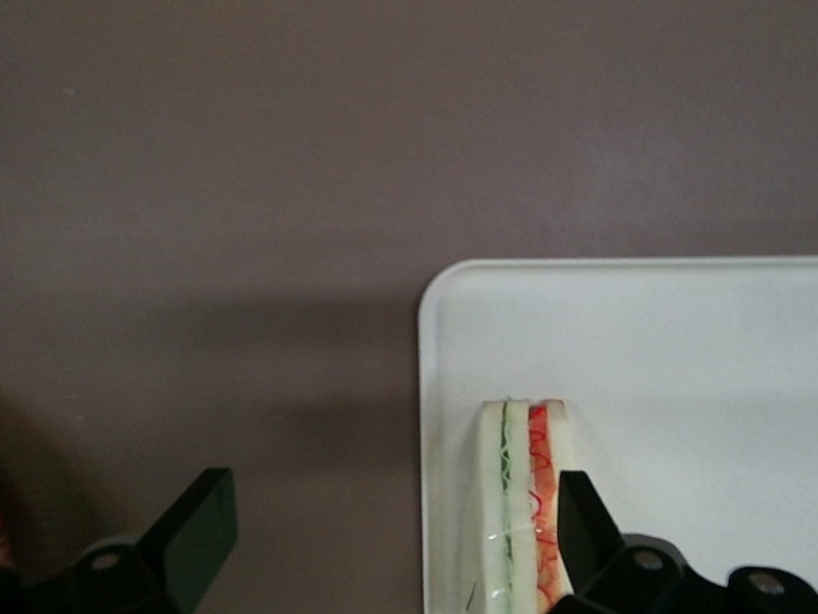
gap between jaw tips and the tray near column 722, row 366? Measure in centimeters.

Something like 23.4 cm.

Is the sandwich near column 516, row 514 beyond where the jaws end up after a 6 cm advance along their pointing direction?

yes

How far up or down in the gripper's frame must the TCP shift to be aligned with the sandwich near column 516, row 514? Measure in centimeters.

Move 7.5 cm down.

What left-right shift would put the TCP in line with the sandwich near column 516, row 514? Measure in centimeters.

Roughly 5.1 cm to the right.

